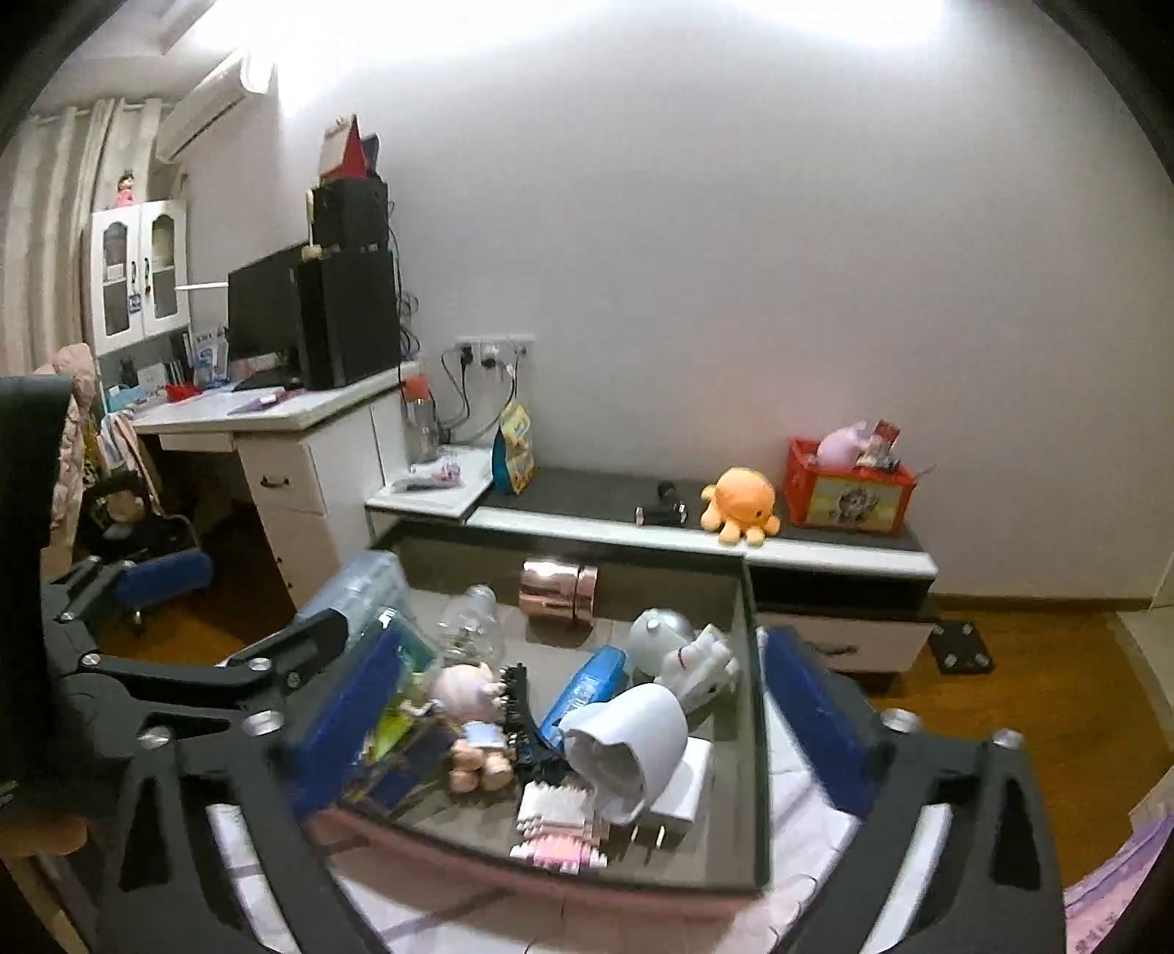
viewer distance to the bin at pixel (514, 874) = 131mm
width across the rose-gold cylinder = 52mm
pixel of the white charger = (683, 797)
